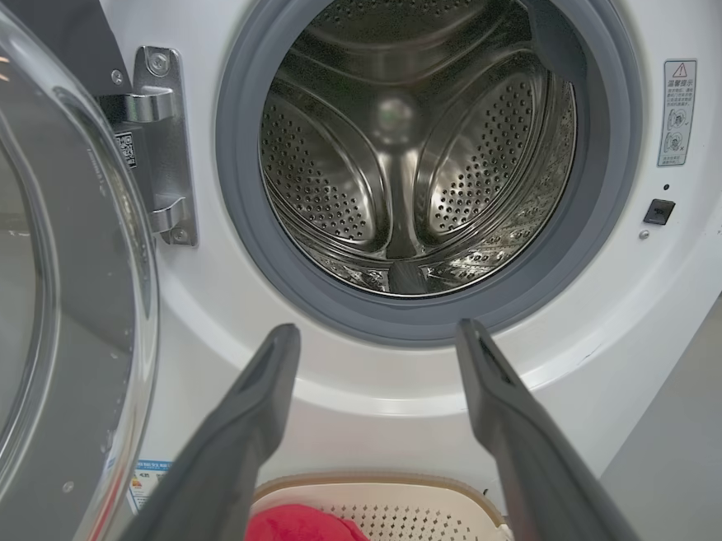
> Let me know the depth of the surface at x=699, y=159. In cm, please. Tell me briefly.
The surface at x=699, y=159 lies at roughly 27.6 cm from the camera.
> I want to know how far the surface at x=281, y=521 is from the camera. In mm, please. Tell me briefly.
The distance from the camera to the surface at x=281, y=521 is 363 mm.
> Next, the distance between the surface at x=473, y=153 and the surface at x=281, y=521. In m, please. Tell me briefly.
Straight-line distance, the surface at x=473, y=153 to the surface at x=281, y=521: 0.502 m.
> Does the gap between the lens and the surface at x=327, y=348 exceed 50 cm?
no
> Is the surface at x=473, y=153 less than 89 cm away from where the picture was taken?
yes
